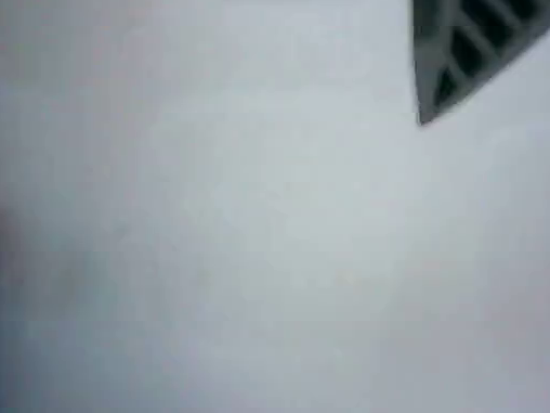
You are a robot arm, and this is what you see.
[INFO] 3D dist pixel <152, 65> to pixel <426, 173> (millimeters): 123
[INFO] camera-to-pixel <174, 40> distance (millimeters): 198
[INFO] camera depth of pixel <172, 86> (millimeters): 197
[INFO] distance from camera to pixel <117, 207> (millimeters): 195
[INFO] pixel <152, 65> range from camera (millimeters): 196
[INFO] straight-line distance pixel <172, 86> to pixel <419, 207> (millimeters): 115
